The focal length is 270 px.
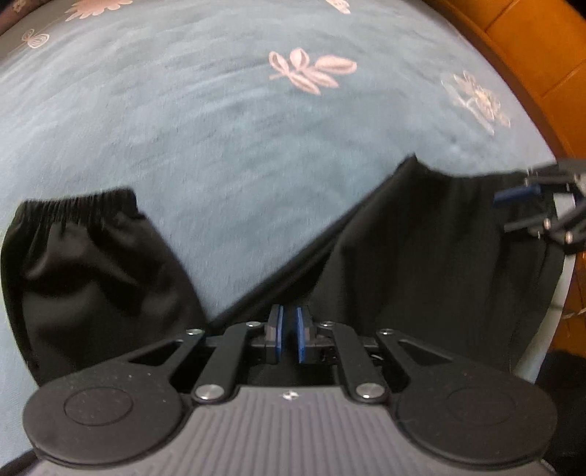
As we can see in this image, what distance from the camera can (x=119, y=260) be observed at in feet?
0.47

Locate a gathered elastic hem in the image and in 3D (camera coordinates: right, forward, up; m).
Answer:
(77, 201), at (-0.141, 0.136, 0.029)

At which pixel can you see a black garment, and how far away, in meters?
(421, 238), 0.221 meters

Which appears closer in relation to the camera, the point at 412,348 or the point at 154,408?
the point at 154,408

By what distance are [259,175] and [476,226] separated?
0.761 ft

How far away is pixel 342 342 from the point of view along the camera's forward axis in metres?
0.09

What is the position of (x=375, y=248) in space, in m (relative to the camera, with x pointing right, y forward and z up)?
(0.064, 0.201, -0.002)

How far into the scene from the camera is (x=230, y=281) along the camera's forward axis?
0.17 meters

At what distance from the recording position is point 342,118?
0.24 metres

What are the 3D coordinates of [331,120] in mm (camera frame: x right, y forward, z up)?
(37, 232, 116)

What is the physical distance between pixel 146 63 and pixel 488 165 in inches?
17.38

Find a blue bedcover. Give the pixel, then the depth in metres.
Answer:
(219,128), 0.199 metres

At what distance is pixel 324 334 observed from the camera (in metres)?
0.10

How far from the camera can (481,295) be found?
0.743ft

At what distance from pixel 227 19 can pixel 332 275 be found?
0.33m

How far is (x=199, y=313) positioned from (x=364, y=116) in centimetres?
23.3

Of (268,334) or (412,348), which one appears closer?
(412,348)

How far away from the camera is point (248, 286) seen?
0.17 metres

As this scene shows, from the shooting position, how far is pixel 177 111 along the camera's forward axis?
19.4 centimetres

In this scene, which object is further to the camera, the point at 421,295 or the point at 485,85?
the point at 485,85
